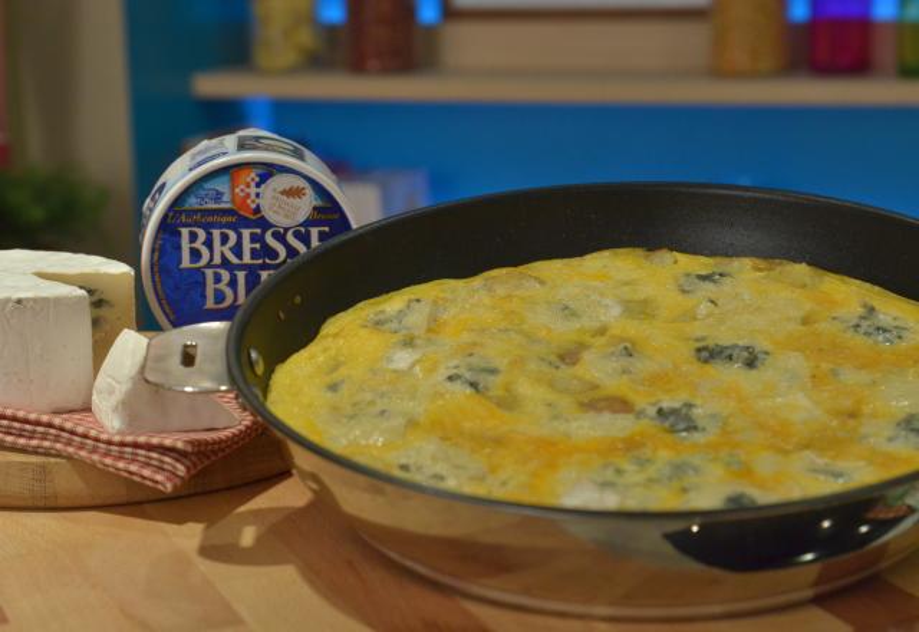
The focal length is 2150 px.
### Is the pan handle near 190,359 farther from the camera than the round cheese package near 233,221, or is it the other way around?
the round cheese package

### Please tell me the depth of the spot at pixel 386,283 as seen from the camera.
~118.2 centimetres

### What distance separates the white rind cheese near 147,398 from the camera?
~110.8 centimetres

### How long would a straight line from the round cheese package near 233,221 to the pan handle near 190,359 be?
~23.5 centimetres

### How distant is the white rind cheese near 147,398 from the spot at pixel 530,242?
~24.8 centimetres

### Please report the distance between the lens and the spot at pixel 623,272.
~119.9 centimetres

